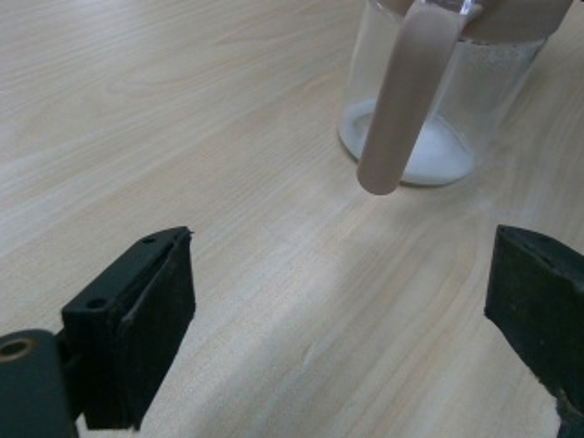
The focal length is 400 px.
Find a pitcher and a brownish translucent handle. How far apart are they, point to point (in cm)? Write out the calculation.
Pitcher: at (446, 52), depth ≈ 12.2 cm
Brownish translucent handle: at (431, 24), depth ≈ 11.9 cm
Difference in the image plane ≈ 0.9 cm
Depth difference = 12.2 − 11.9 = 0.3 cm
Total distance = √(difference in the image plane² + depth difference²) = √(0.9² + 0.3²) = 0.9 cm
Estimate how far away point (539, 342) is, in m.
0.080
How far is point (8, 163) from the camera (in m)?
0.177
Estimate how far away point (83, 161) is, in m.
0.184
